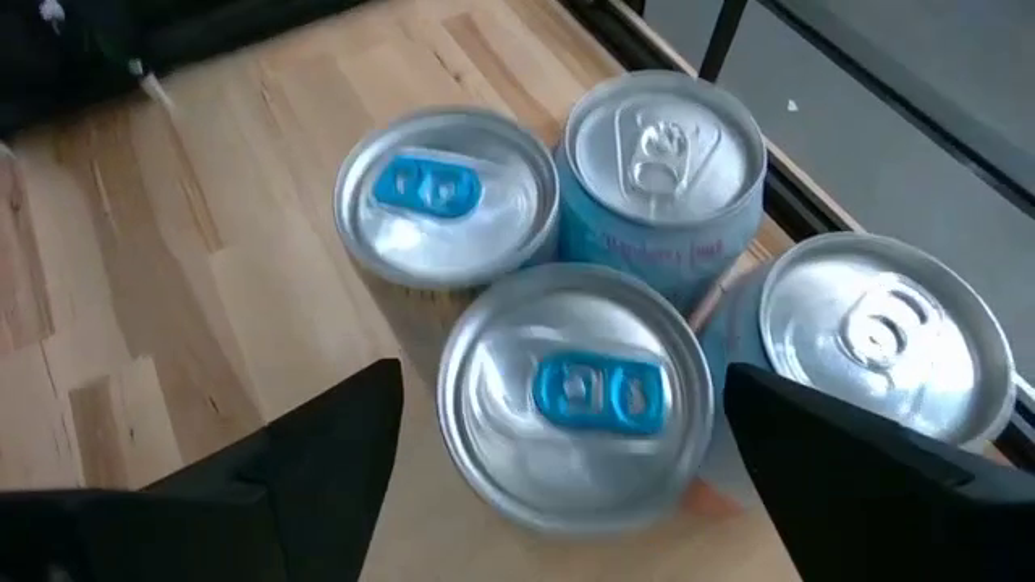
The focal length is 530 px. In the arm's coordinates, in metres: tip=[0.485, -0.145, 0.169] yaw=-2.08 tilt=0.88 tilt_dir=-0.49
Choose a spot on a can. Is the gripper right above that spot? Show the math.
Can: at (576, 396)
Spot straight below the gripper: (578, 379)
Error right in the image: about -0.002 m
Error up in the image: about -0.007 m
Image right, in the arm's axes = (cos(yaw), sin(yaw)) = (cos(-2.08), sin(-2.08)) = (-0.487, -0.873)
Image up, in the arm's axes = (-sin(yaw), cos(yaw)) = (0.873, -0.487)
Move = error right * image right + error up * image up = -0.002 * (-0.487, -0.873) + (-0.007) * (0.873, -0.487) = (-0.005, 0.005) m
New position = tip + move = (0.485, -0.145) + (-0.005, 0.005) = (0.480, -0.140) m
Distance to move = sqrt((-0.005)^2 + 0.005^2) = 0.007 m
Lined up (within 0.02 m)? 0.007 < 0.02, so yes
